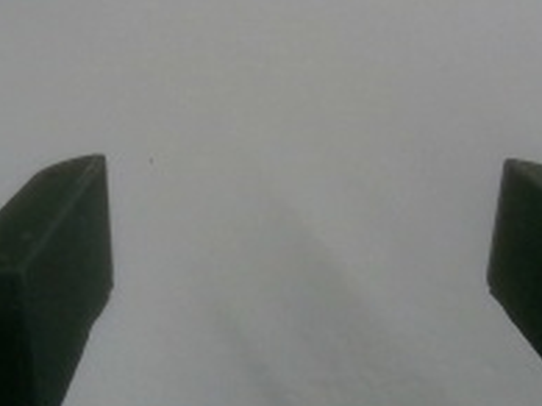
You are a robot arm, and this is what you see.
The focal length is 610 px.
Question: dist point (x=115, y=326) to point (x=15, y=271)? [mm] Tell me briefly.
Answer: Best guess: 133 mm.

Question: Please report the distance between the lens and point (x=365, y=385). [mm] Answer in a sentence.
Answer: The camera is 189 mm from point (x=365, y=385).

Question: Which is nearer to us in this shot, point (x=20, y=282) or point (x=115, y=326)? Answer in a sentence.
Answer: Point (x=20, y=282) is closer.

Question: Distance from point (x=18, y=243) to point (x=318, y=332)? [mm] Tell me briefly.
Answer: roughly 137 mm

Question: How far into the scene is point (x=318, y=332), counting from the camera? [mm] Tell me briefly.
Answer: Somewhere near 196 mm.

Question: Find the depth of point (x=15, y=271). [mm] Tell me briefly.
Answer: Looks like 66 mm.

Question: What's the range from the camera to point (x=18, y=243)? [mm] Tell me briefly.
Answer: Close to 72 mm.

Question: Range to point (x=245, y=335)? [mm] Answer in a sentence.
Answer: Its depth is about 195 mm.

